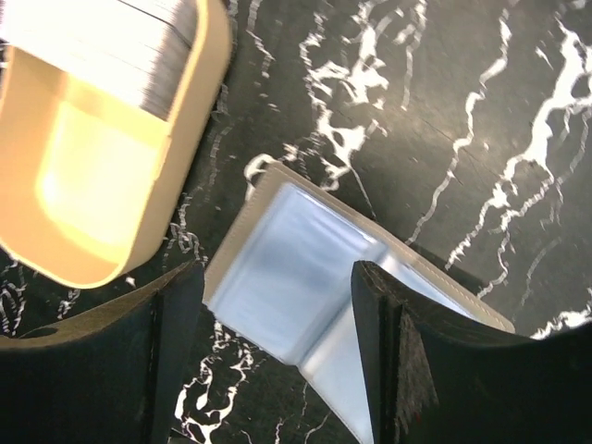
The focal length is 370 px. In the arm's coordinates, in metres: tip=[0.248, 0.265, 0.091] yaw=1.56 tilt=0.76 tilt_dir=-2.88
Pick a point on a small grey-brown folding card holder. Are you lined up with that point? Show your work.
Small grey-brown folding card holder: pixel (278, 273)
Where the gripper would land if lowered straight down: (304, 240)
Offset right in the image: about -0.015 m
Offset up in the image: about -0.019 m
Image right, in the arm's axes = (cos(yaw), sin(yaw)) = (cos(1.56), sin(1.56)) = (0.011, 1.000)
Image up, in the arm's axes = (-sin(yaw), cos(yaw)) = (-1.000, 0.011)
Move = offset right * image right + offset up * image up = -0.015 * (0.011, 1.000) + (-0.019) * (-1.000, 0.011) = (0.019, -0.015) m
New position = tip + move = (0.248, 0.265) + (0.019, -0.015) = (0.267, 0.250) m
Distance to move = sqrt(0.019^2 + (-0.015)^2) = 0.024 m
Lined up (within 0.02 m)? 0.024 >= 0.02, so no
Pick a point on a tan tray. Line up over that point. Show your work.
Tan tray: pixel (95, 168)
Where the gripper would land if lowered straight down: (304, 240)
Offset right in the image: about -0.141 m
Offset up in the image: about 0.039 m
Image right, in the arm's axes = (cos(yaw), sin(yaw)) = (cos(1.56), sin(1.56)) = (0.011, 1.000)
Image up, in the arm's axes = (-sin(yaw), cos(yaw)) = (-1.000, 0.011)
Move = offset right * image right + offset up * image up = -0.141 * (0.011, 1.000) + 0.039 * (-1.000, 0.011) = (-0.041, -0.141) m
New position = tip + move = (0.248, 0.265) + (-0.041, -0.141) = (0.207, 0.124) m
Distance to move = sqrt((-0.041)^2 + (-0.141)^2) = 0.147 m
Lined up before the move (within 0.02 m)? 0.147 >= 0.02, so no
